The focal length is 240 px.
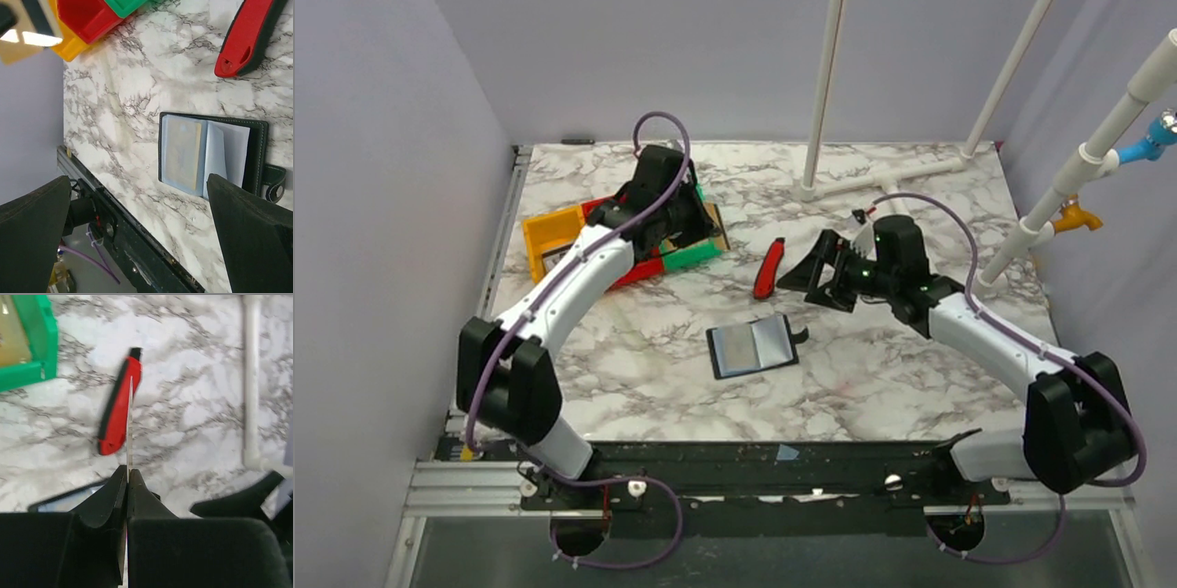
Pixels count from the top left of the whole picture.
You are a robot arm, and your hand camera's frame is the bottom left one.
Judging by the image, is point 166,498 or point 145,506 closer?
point 145,506

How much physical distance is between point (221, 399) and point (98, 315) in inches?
11.31

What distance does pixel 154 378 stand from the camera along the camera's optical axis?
1.244 ft

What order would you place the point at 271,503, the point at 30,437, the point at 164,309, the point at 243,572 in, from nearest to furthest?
the point at 243,572 → the point at 30,437 → the point at 164,309 → the point at 271,503

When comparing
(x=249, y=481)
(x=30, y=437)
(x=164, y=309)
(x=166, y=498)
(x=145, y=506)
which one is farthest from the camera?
(x=249, y=481)

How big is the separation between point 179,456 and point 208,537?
0.42 m

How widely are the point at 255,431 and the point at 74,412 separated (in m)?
0.41

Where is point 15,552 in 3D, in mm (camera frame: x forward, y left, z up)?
(29, 16, -14)

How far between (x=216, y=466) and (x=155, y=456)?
175 millimetres

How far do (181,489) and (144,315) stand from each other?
0.31m

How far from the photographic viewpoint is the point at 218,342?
45.2 cm

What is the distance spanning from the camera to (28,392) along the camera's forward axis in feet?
0.91

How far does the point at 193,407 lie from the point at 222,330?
0.16 metres

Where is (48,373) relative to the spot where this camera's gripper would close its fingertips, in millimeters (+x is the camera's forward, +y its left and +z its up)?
(100, 93, 93)

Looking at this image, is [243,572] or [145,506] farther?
[145,506]

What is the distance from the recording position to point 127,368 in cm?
33.1

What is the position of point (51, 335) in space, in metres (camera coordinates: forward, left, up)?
(0.212, 0.085, 0.095)

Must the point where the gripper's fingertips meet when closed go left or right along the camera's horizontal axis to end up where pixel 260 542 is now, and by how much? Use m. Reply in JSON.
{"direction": "right", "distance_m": 0.027}

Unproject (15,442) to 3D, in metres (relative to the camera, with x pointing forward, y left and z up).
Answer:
(0.277, 0.156, -0.001)

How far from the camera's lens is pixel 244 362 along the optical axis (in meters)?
0.51

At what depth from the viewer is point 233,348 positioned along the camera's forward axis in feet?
1.57

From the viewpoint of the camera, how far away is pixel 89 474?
34.2 centimetres

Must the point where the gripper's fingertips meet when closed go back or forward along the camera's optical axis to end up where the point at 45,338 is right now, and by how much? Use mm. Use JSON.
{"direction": "forward", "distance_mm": 68}

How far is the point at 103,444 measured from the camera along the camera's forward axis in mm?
323

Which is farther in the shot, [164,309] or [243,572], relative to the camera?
[164,309]

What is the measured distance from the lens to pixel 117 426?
1.084 ft

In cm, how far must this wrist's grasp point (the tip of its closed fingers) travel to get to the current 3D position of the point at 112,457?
21.4
